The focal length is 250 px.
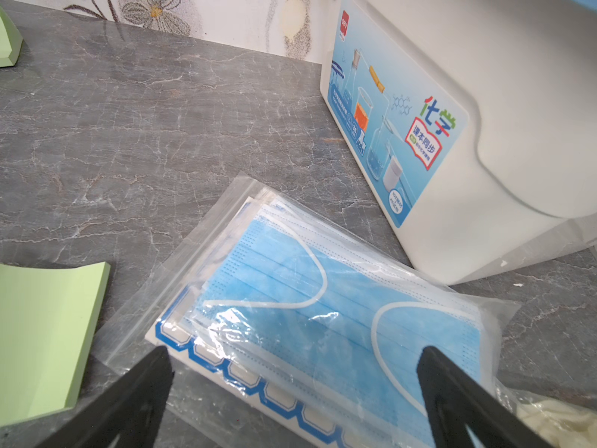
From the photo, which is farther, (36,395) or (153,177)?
(153,177)

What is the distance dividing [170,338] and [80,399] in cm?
5.1

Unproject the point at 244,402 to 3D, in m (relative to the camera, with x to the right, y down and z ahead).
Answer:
(-0.030, 0.093, 0.142)

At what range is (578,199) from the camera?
95 mm

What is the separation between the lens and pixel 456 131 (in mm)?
133

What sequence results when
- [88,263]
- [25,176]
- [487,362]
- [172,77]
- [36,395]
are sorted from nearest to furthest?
[36,395] → [487,362] → [88,263] → [25,176] → [172,77]

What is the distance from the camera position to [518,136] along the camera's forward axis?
0.10m

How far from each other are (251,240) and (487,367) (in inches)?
6.67

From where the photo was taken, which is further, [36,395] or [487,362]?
[487,362]

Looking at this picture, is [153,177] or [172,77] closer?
[153,177]

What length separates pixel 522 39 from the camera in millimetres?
95

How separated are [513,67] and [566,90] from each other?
0.02 meters

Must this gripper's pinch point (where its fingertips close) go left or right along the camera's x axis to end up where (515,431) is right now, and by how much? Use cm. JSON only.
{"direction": "right", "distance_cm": 5.4}

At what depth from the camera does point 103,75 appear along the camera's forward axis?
1.032ft

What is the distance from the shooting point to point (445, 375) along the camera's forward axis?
8.5cm

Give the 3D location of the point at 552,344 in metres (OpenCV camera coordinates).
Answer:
(0.185, 0.082, 0.189)

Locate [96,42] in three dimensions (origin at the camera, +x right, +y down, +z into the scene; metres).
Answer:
(-0.300, -0.252, 0.360)

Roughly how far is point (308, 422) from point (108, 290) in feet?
0.50

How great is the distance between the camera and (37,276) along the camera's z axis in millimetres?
165

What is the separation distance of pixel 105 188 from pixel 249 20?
313 mm

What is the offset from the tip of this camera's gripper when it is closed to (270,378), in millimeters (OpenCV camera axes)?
(-15, 34, 50)

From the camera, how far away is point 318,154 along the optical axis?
0.906 feet

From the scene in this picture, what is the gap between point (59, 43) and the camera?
0.35 meters

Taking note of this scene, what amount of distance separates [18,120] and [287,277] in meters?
0.32

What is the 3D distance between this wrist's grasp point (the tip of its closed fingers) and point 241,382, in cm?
6.8

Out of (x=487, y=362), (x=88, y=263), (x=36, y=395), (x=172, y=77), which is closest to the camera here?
(x=36, y=395)

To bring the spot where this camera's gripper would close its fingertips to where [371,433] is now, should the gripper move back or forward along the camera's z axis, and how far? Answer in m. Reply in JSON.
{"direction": "forward", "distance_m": 0.039}
